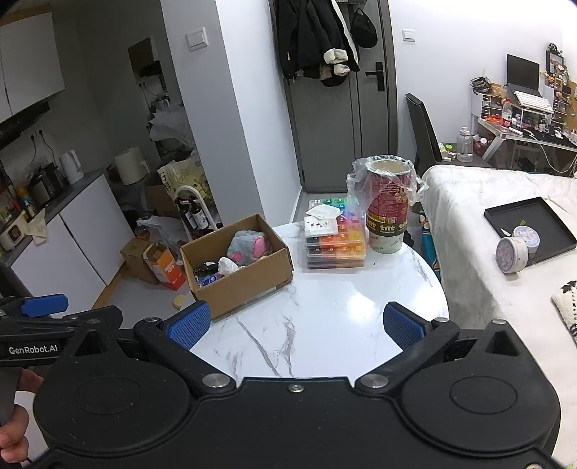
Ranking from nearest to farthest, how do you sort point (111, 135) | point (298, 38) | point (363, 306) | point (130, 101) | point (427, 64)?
point (363, 306) < point (298, 38) < point (427, 64) < point (130, 101) < point (111, 135)

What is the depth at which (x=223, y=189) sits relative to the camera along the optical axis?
1260mm

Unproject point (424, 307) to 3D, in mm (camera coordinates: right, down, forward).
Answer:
(251, 136, 471)

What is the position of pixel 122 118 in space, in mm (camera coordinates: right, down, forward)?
(-1507, -1042, 1813)

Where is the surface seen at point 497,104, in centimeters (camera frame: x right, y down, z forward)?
(141.3, -93.9, 132.0)

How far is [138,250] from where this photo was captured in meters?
1.52

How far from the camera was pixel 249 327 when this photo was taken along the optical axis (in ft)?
1.65

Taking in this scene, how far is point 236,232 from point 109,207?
1.56m

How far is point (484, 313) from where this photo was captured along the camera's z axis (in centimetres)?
72.5

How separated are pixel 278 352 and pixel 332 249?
0.25 metres

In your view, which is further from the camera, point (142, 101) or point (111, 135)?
point (111, 135)

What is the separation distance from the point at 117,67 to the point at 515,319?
9.458 ft

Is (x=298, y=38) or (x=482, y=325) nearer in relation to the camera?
(x=482, y=325)

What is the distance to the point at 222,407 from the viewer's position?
0.05 metres

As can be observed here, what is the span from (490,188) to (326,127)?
1.24 metres

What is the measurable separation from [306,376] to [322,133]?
1.84m

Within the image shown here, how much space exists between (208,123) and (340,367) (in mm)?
1055

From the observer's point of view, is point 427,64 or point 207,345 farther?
point 427,64

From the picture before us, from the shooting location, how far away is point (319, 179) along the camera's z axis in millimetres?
2199

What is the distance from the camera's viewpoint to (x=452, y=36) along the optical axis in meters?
1.22

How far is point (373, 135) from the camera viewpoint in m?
1.85

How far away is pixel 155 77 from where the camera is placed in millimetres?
2411

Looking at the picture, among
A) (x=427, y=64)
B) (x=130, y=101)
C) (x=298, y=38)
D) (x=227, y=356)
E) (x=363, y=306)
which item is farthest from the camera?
(x=130, y=101)
